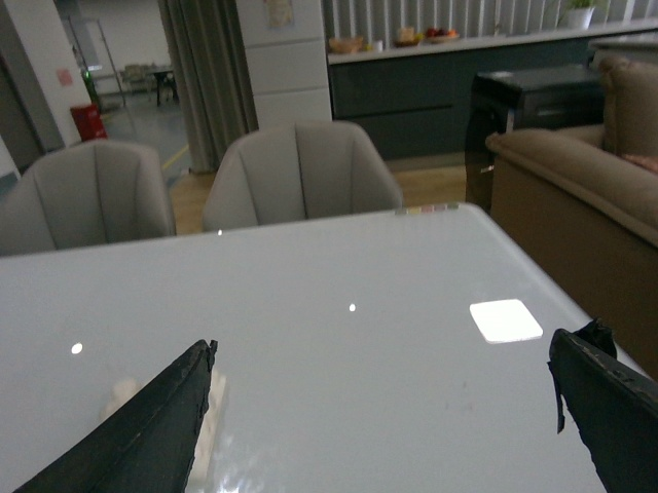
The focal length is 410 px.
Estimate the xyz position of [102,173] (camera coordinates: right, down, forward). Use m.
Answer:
(-0.565, -0.195, 1.011)

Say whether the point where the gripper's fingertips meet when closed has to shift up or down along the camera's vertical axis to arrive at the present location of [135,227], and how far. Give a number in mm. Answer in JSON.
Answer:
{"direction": "up", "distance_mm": 82}

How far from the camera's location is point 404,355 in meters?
0.513

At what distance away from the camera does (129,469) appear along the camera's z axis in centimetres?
6.7

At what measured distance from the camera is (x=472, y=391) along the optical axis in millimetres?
452

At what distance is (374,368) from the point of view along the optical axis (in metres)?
0.500

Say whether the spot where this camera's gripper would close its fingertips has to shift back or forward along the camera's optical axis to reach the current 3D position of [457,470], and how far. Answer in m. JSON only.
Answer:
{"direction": "forward", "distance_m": 0.275}

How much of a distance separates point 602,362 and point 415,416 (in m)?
0.384

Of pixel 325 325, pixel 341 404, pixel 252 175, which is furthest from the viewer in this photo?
pixel 252 175

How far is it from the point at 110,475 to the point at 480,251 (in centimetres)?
72.6

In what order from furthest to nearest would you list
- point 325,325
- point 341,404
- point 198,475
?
point 325,325 > point 341,404 > point 198,475

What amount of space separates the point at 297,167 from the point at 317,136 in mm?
92

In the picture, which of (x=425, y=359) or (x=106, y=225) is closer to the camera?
(x=425, y=359)

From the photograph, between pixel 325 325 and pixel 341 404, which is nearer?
pixel 341 404

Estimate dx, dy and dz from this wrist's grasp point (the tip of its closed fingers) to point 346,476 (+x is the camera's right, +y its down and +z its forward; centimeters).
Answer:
(0.8, 18.9, 28.2)

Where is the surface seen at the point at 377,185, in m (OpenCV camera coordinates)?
(0.114, -0.157, 0.971)

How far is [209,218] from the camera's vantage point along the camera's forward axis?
36.35 inches

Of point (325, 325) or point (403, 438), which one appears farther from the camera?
point (325, 325)

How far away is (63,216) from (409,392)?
991 mm

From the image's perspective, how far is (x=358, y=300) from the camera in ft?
2.060

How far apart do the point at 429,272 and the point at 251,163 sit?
0.542 meters

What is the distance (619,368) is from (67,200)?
3.921 feet

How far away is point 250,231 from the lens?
0.876 meters

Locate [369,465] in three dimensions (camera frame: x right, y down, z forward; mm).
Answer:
(38, 205, 388)

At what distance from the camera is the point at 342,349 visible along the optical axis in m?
0.536

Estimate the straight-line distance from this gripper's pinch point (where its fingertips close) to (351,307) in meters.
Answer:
0.518

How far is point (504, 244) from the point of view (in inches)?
28.80
